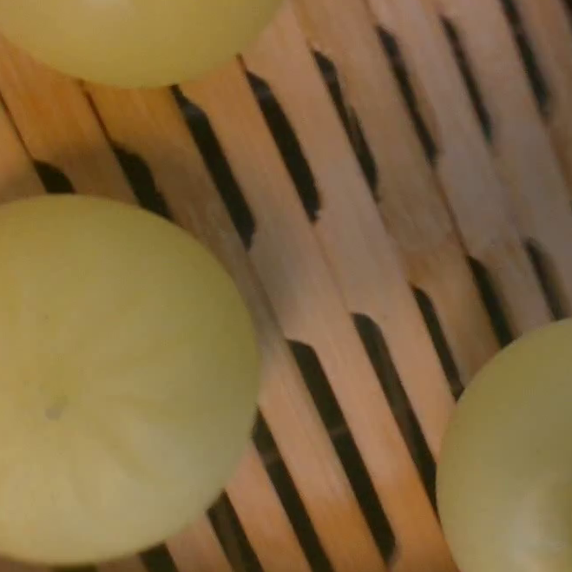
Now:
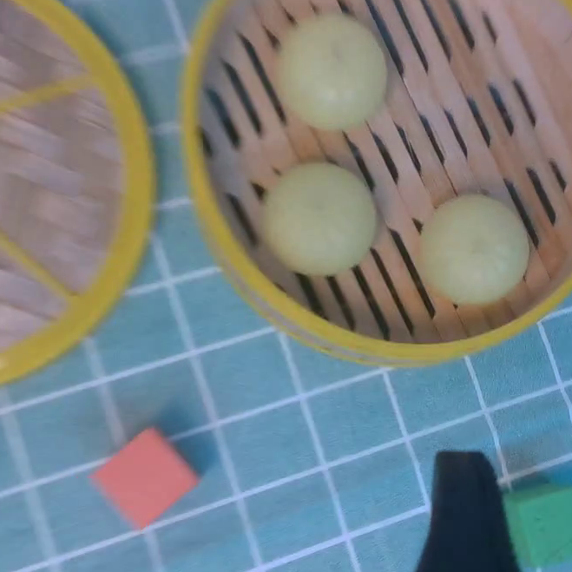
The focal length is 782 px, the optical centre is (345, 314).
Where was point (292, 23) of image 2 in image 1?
out of view
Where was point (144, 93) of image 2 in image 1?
out of view
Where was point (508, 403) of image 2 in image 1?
out of view
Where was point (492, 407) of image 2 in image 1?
out of view
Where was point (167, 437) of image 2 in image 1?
out of view
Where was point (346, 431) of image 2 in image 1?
out of view
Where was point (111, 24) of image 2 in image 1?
out of view
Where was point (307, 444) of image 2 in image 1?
out of view
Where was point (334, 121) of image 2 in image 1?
out of view
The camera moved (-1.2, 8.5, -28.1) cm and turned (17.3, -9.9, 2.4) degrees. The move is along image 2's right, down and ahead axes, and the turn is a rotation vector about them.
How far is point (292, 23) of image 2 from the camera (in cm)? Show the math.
In image 1: out of view, so can't triangulate
Depth: about 41.4 cm
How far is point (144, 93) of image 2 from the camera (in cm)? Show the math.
In image 1: out of view, so can't triangulate
Depth: about 42.7 cm
